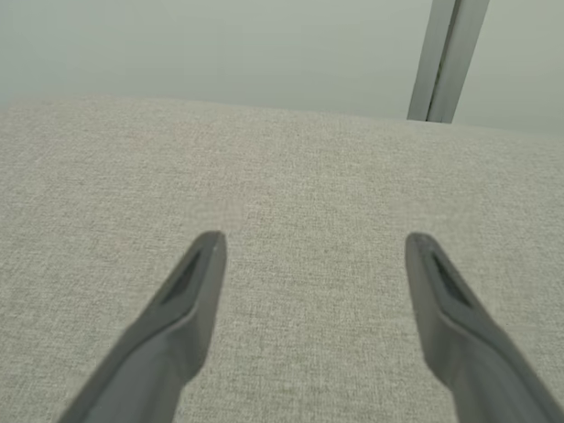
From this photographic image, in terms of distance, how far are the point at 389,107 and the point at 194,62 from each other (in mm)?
308

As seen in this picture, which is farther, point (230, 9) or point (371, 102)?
point (371, 102)

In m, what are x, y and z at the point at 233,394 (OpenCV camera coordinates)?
(-0.019, 0.075, 0.182)

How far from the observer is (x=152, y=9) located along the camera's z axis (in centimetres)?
63.5

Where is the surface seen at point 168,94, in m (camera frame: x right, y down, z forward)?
(-0.175, -0.183, 0.707)

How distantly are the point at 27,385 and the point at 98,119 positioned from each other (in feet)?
0.834

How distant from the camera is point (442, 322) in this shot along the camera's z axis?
77 millimetres

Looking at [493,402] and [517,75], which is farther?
[517,75]

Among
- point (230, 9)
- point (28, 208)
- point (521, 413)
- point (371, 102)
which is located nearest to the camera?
point (521, 413)

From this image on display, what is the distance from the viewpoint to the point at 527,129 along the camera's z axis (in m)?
0.710

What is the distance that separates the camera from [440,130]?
0.401 metres

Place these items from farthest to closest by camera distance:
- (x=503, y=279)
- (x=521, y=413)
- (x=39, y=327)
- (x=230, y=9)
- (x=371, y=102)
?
(x=371, y=102)
(x=230, y=9)
(x=503, y=279)
(x=39, y=327)
(x=521, y=413)

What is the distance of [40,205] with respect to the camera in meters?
0.276

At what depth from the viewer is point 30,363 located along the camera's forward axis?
191mm

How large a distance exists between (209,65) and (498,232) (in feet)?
1.734

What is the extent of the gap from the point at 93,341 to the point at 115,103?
283 millimetres

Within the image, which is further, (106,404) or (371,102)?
(371,102)

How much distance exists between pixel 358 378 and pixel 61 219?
0.190 metres

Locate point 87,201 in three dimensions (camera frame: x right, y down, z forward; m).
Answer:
(-0.119, -0.006, 0.279)

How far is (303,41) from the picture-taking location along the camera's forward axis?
65.2 cm

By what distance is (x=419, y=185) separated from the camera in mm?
306

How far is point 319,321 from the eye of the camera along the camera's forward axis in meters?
0.211

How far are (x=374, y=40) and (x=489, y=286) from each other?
50.6 centimetres
